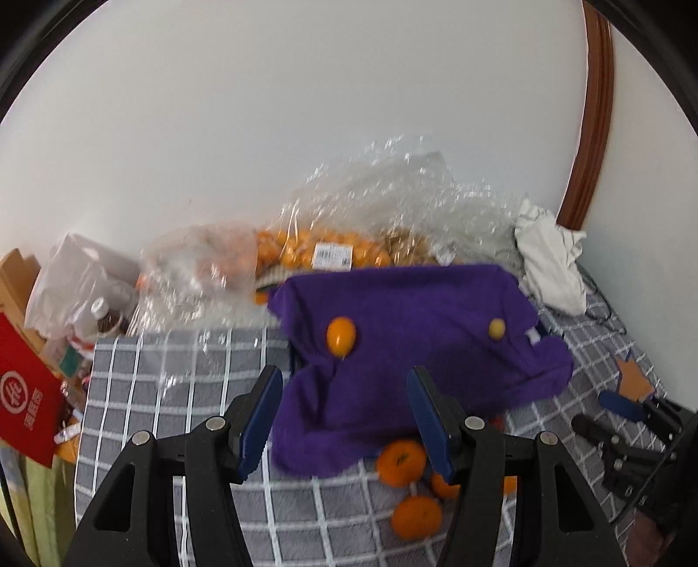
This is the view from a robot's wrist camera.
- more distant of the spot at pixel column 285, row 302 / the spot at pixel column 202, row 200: the spot at pixel column 202, row 200
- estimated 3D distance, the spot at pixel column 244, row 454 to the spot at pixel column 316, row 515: 171 mm
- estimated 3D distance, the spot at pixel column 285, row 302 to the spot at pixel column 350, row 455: 182 mm
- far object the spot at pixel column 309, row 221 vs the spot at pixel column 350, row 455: the spot at pixel column 309, row 221
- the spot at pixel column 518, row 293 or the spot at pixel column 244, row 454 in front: the spot at pixel column 244, row 454
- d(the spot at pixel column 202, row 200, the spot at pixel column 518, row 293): 535 mm
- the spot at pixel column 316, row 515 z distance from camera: 171 mm
